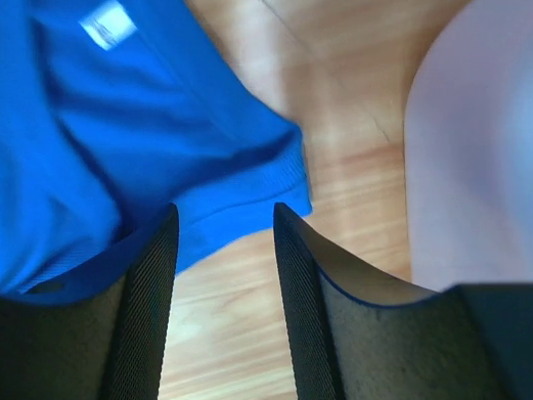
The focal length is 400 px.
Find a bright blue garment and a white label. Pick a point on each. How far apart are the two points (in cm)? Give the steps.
Bright blue garment: pixel (50, 140), depth ~ 17.6 cm
White label: pixel (108, 26), depth ~ 15.6 cm
Gap across the image ~ 5.5 cm
Depth gap = 17.6 - 15.6 = 2.0 cm
Distance = sqrt(gap across the image**2 + depth gap**2) = sqrt(5.5**2 + 2.0**2) = 5.9 cm
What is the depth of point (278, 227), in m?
0.148
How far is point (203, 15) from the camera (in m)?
0.163
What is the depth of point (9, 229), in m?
0.194
